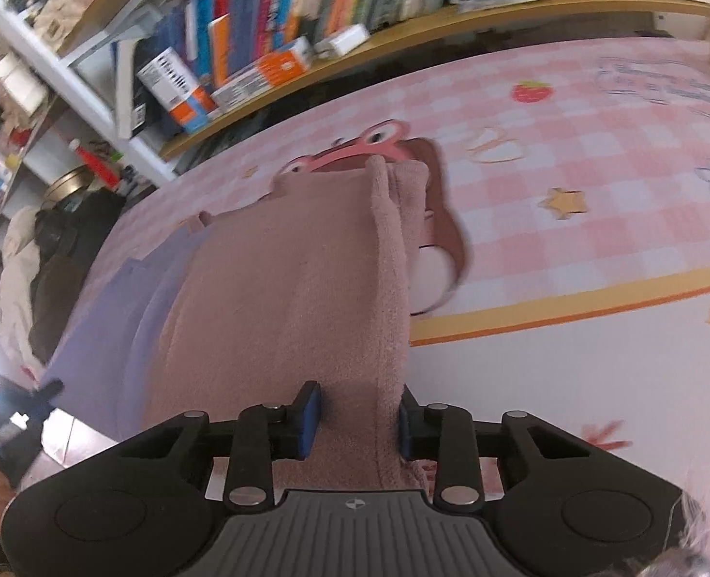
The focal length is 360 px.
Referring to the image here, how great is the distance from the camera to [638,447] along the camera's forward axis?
0.380 ft

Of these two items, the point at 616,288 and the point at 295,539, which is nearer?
the point at 295,539

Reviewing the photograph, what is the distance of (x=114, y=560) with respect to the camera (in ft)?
0.11

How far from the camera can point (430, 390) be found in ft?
0.61

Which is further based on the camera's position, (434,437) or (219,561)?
(434,437)

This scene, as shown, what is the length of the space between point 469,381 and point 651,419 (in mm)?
101

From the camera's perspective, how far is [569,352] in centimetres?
16.4

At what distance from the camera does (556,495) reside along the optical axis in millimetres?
49

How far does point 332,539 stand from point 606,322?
0.18 m

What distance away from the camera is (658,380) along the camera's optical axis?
128mm

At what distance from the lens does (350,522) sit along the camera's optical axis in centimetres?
4.9

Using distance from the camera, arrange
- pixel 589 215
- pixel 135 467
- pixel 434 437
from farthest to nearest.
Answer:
pixel 589 215 > pixel 434 437 > pixel 135 467

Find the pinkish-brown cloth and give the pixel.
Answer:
(287,282)

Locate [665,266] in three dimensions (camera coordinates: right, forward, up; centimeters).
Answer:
(18.8, 15.9, 1.6)

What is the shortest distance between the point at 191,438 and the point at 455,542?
0.06m

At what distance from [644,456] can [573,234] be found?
14.5cm

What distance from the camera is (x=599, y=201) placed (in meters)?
0.21

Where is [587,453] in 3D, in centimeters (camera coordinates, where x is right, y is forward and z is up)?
(5.2, 6.2, -3.6)
